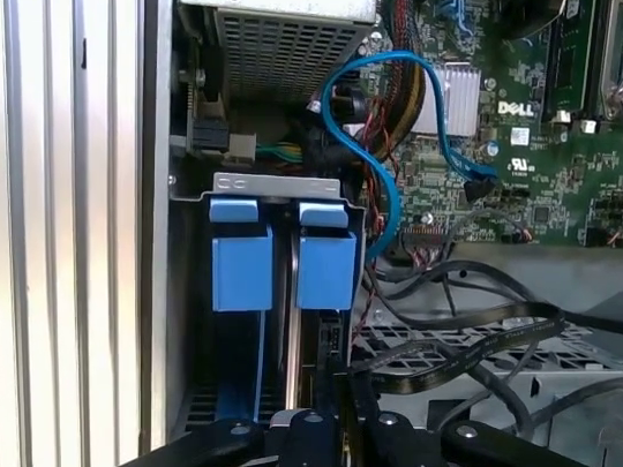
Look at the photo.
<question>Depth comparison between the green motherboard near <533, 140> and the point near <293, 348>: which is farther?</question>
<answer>The green motherboard.</answer>
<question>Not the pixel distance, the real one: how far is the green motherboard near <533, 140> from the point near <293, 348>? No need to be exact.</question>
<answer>About 24 cm.</answer>
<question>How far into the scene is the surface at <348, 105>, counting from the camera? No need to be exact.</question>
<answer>About 27 cm.</answer>
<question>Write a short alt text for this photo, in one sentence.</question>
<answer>The inside of an opened Dell computer, with a green circuit board, loose cables and two blue tabs on a drive bay.</answer>
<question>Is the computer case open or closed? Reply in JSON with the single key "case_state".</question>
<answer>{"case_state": "open"}</answer>
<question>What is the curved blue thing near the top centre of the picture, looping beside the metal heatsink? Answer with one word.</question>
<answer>Cable</answer>
